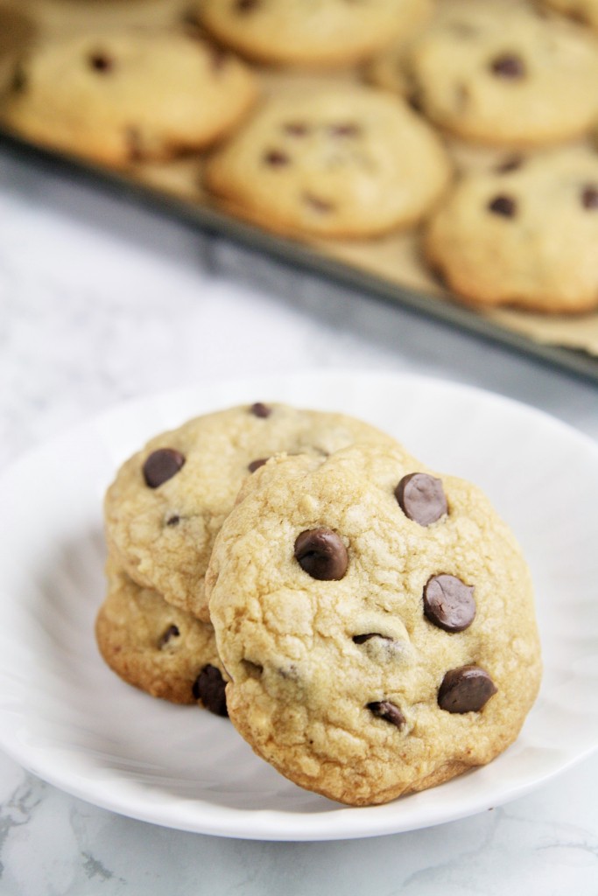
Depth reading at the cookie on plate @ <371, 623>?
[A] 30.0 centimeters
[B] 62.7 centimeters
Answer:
A
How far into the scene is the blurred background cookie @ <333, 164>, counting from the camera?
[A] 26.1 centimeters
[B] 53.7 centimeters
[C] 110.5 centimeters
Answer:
B
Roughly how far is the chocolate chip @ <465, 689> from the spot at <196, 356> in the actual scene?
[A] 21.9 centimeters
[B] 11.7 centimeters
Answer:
A
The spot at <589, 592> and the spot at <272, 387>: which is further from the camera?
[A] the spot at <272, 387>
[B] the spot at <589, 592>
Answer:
A
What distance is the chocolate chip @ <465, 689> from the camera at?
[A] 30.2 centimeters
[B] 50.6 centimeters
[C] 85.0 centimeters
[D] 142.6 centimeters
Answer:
A
